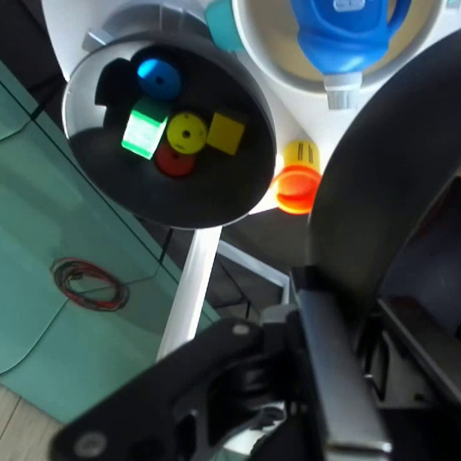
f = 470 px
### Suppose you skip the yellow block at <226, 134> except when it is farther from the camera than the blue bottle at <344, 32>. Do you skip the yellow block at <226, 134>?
No

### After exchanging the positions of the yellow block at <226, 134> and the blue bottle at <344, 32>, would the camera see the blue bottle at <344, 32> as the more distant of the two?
Yes

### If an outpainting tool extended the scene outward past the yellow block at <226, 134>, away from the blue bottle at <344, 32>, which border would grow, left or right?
Left

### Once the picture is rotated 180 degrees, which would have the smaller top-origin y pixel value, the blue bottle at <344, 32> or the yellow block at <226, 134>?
The yellow block

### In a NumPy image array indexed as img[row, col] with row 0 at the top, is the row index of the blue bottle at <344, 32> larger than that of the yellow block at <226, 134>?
No

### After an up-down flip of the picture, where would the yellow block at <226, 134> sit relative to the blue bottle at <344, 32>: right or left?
Left

